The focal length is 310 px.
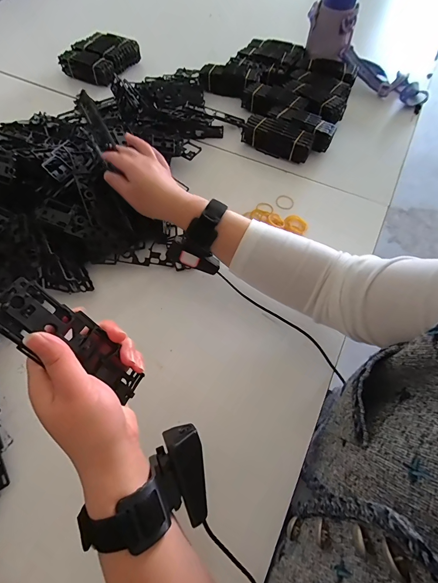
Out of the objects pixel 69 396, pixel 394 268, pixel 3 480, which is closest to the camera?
pixel 69 396

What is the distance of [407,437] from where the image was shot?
230 mm

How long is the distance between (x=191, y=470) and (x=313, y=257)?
0.243 m

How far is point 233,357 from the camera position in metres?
0.422

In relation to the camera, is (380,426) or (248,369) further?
(248,369)

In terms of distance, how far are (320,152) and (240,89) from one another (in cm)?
23.1

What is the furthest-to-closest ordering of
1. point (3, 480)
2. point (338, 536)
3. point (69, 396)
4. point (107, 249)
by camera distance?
point (107, 249), point (3, 480), point (338, 536), point (69, 396)

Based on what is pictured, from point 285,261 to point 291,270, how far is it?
0.54 inches

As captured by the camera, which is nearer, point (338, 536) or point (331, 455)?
point (338, 536)

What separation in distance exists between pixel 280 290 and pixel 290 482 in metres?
0.217

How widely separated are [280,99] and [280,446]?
60.0 centimetres

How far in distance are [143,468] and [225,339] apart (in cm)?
20.8

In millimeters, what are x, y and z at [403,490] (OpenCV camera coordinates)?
(120, 129, 216)

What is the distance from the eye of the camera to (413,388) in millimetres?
262

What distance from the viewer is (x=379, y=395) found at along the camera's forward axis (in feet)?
0.935

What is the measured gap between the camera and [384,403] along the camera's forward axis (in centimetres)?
28.2

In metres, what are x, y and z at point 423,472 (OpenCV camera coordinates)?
(0.128, 0.113, 0.208)

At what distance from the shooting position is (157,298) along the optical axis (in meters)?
0.430

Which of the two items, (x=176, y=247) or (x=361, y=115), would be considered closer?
(x=176, y=247)

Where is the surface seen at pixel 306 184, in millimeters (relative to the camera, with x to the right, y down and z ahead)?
(155, -195, 555)

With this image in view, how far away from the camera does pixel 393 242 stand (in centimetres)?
143.3

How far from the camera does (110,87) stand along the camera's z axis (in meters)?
0.642

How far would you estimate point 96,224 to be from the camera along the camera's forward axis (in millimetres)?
424
